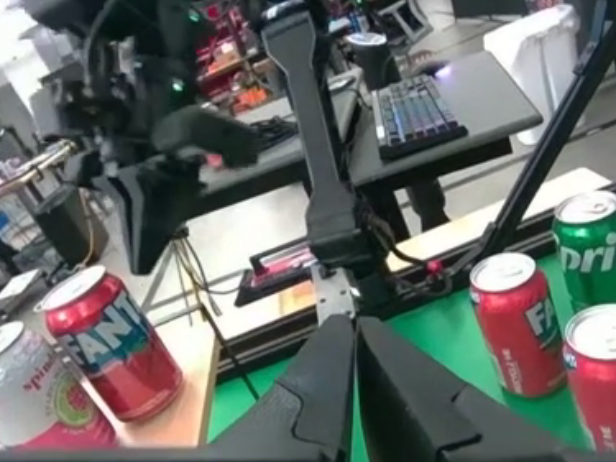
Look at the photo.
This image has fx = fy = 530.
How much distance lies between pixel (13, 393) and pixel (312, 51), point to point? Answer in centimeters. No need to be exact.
Taking depth into account, pixel (13, 393) and pixel (312, 51) are 47cm apart.

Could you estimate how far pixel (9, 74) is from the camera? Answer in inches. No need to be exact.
Seen from the camera, pixel (9, 74) lies at a depth of 189in.

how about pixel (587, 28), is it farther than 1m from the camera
yes

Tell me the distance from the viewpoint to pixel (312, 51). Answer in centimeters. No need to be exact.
Pixel (312, 51) has a depth from the camera of 63cm.

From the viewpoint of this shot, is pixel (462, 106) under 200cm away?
yes

